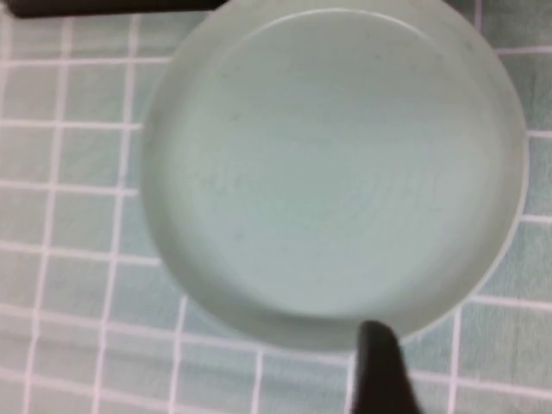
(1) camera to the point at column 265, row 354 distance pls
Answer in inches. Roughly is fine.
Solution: The depth is 12 in.
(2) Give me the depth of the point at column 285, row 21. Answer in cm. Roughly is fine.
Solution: Estimated at 30 cm.
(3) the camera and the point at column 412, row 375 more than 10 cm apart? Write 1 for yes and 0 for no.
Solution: 1
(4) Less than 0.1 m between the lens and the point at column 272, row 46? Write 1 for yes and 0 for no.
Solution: 0
